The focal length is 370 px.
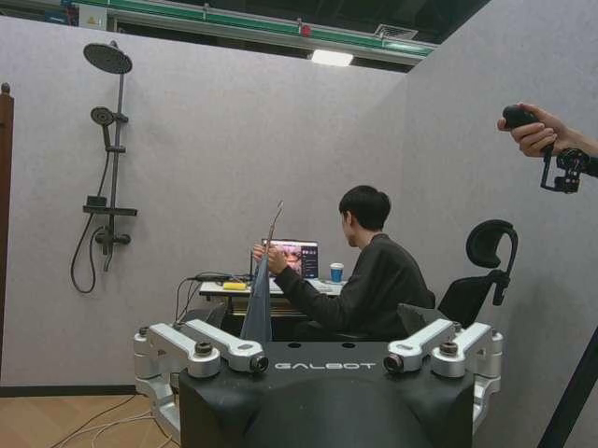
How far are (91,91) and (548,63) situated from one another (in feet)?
7.55

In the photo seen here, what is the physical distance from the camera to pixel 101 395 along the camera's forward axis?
2.15 m

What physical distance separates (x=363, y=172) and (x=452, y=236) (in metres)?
0.78

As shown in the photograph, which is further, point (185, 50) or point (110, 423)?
point (185, 50)

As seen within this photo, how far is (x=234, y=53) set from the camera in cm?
225.0

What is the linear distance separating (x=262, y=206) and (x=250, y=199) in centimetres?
8.4

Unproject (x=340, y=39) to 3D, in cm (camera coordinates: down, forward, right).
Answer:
(-207.1, 403.1, 50.1)

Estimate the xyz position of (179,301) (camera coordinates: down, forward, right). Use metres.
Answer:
(0.462, 2.233, -0.705)

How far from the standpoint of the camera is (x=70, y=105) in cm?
212.8

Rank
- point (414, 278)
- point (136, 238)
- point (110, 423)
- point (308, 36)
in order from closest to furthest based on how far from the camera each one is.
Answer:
point (414, 278) → point (110, 423) → point (136, 238) → point (308, 36)

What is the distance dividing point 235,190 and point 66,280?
1.12 meters

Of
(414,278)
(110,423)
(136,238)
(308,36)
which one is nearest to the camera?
(414,278)

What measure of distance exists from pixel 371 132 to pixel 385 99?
0.25m

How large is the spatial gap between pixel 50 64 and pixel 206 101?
35.55 inches

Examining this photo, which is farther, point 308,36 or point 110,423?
point 308,36

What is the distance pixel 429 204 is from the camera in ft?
6.92

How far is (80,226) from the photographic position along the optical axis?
213.8 centimetres

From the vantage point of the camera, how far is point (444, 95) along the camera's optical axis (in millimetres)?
2031

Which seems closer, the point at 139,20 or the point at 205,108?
the point at 205,108

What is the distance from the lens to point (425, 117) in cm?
221.1

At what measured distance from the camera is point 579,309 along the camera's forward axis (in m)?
1.18

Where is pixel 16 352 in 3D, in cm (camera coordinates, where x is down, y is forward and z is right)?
(72.4, 208.2, -160.1)

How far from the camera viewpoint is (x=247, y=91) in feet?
7.55
